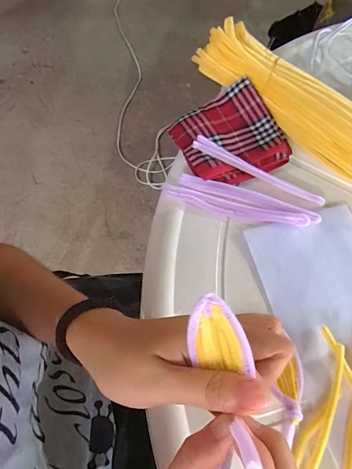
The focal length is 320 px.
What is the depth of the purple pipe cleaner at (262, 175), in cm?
33.3
